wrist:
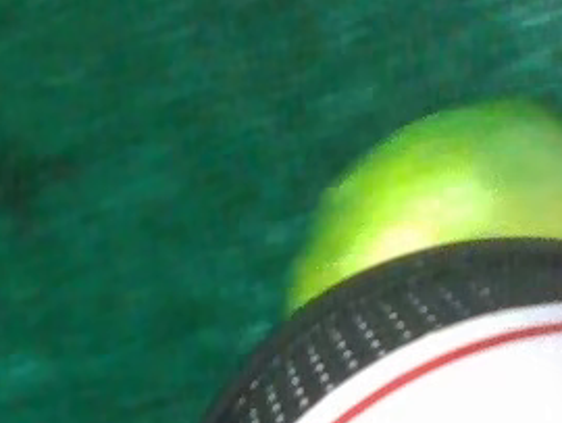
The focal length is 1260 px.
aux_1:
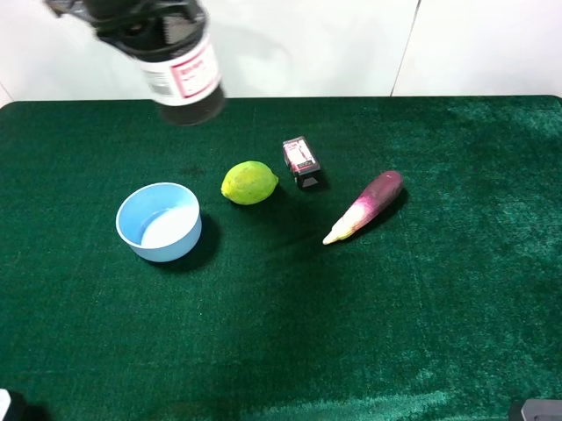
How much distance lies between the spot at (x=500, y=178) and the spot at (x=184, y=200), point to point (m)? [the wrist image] The 3D distance between the spot at (x=500, y=178) and the spot at (x=184, y=200) comes to 0.086 metres.
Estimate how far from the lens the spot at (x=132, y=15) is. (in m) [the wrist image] The spot at (x=132, y=15) sits 0.332 metres from the camera.
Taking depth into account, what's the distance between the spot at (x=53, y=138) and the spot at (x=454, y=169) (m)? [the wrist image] Between the spot at (x=53, y=138) and the spot at (x=454, y=169), the distance is 0.105 metres.
